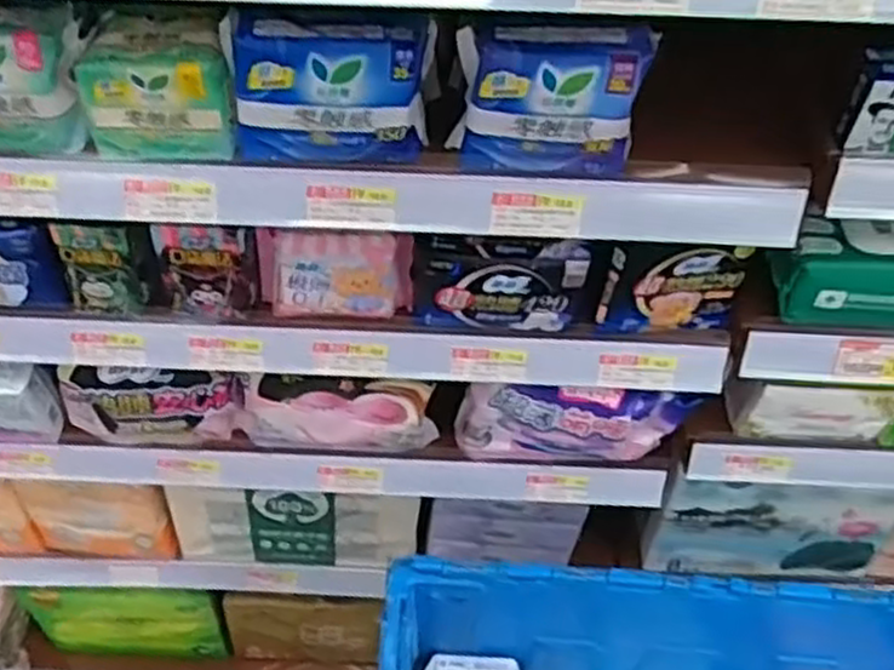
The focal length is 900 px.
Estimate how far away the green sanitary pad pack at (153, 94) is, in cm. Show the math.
Edges: (77, 87), (231, 87)
Real size ≈ 10.8 cm
Size in the image = 231 - 77 = 154 px
Distance from the camera = focal length · real size / size in the image = 900 · 10.8 / 154 = 63.1 cm
